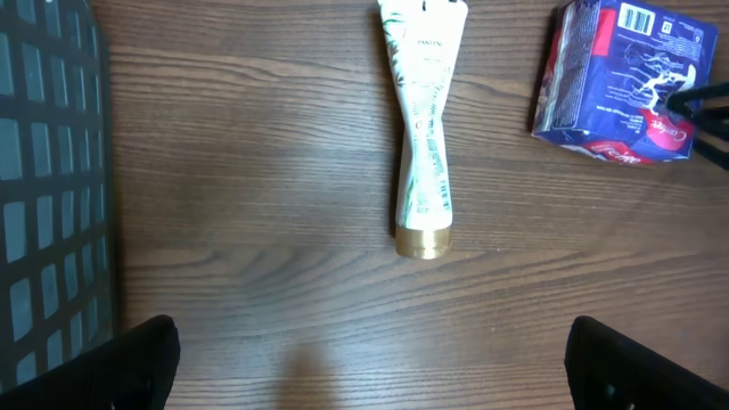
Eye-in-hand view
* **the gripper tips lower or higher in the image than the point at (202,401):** higher
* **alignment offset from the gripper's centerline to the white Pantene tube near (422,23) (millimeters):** 43 to the right, 74 up
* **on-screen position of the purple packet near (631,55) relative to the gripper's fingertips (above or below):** above
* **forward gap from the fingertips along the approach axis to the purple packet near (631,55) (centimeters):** 24.4
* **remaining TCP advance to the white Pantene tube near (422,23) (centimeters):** 24.5
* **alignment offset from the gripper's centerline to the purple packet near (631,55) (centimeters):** 21.1 to the right, 5.2 up
